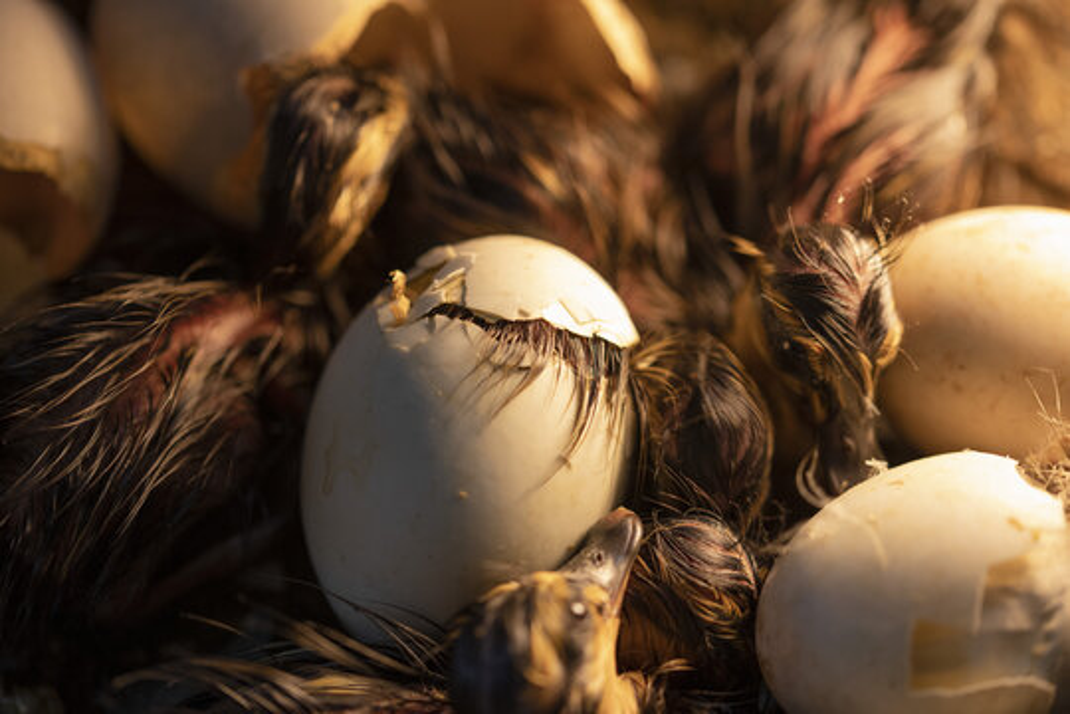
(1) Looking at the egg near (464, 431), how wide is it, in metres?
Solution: 0.044 metres.
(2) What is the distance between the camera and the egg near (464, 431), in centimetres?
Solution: 21.3 centimetres.
